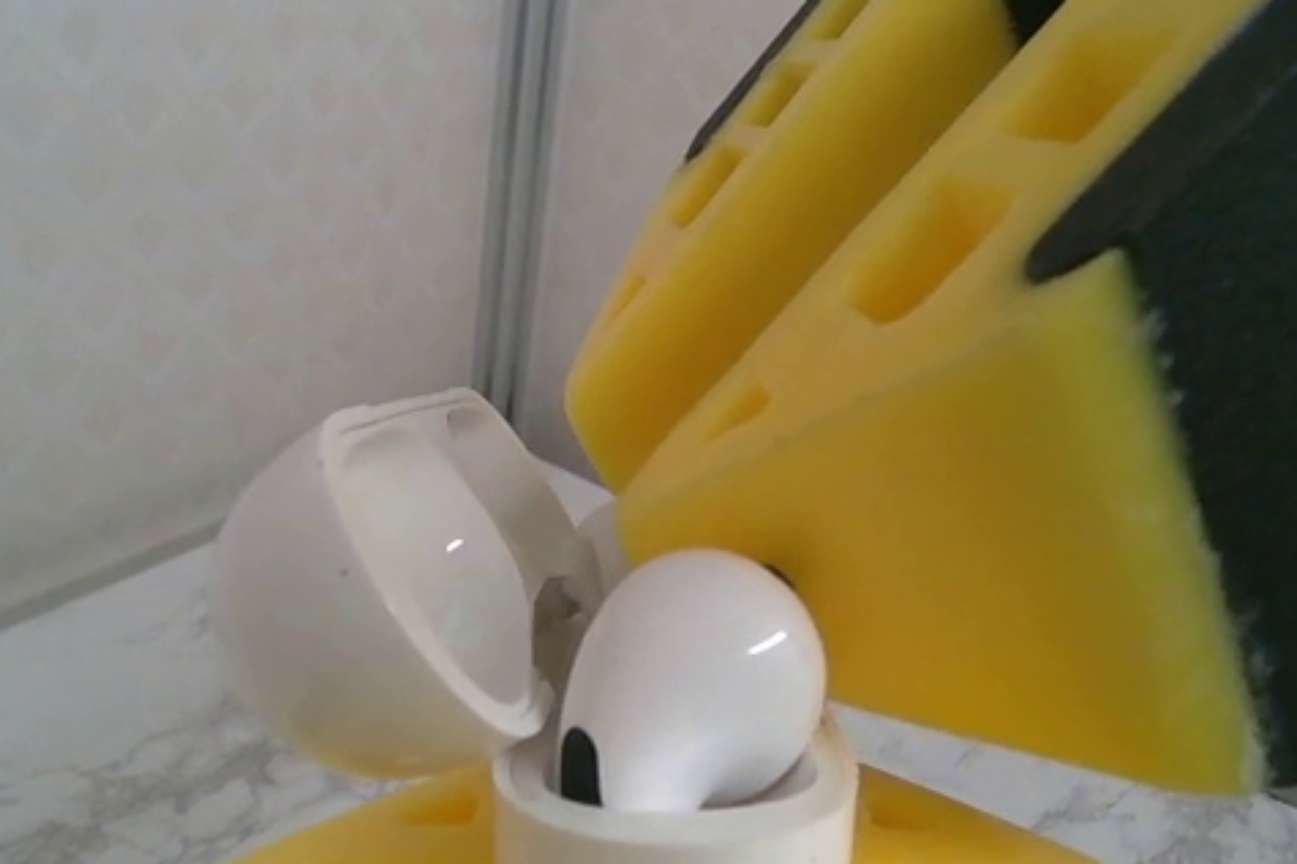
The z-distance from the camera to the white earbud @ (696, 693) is 64mm.
